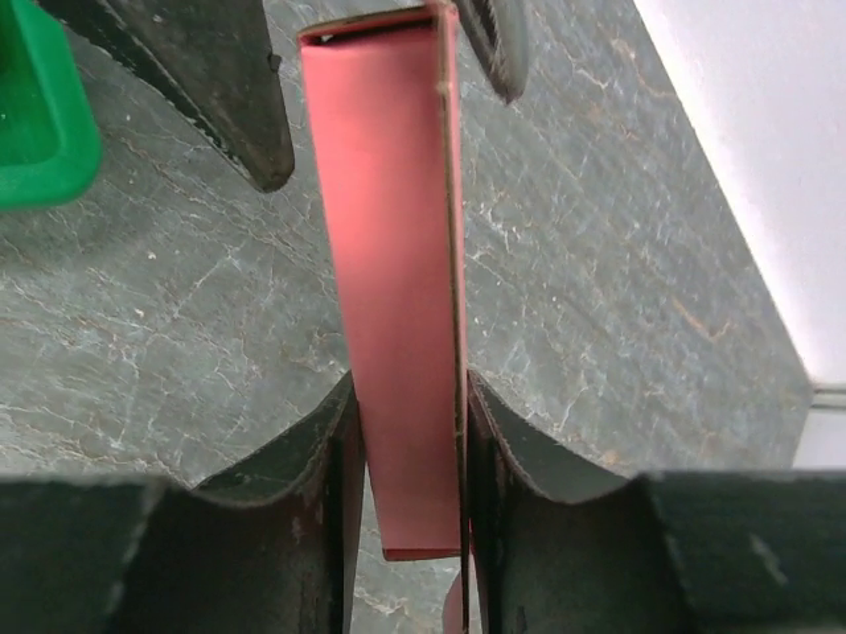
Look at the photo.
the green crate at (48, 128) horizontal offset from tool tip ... Left: 118mm
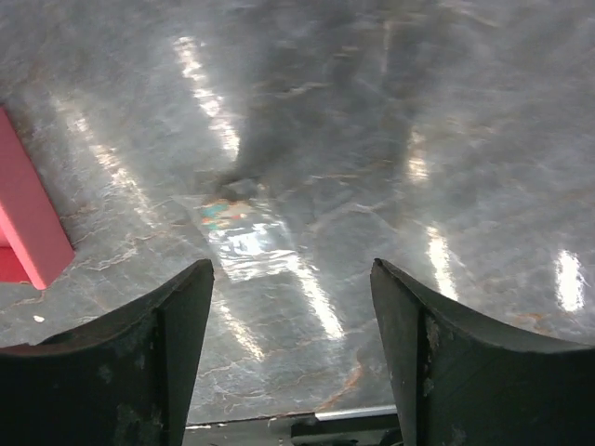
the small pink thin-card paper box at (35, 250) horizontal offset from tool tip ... Left: 117mm
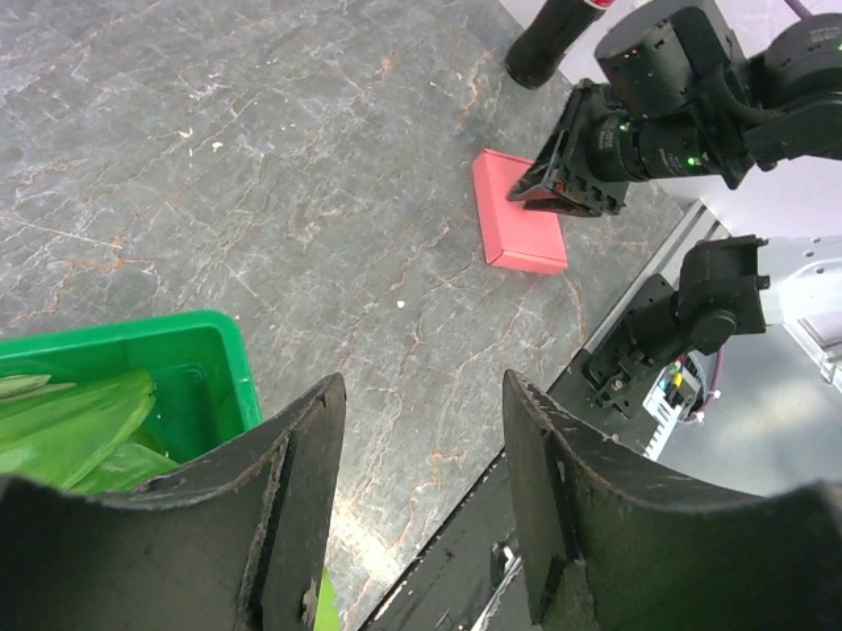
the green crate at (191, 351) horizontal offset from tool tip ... Left: 149mm
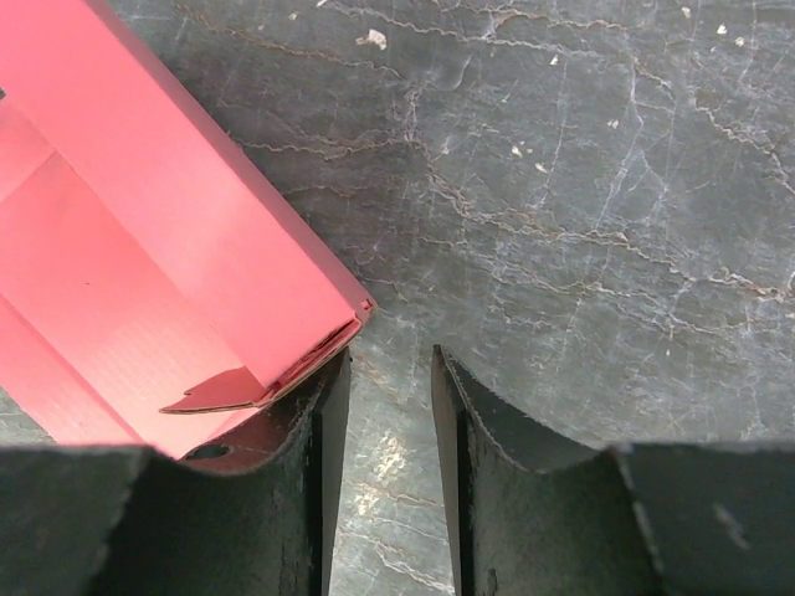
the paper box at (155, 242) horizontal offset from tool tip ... Left: 47mm
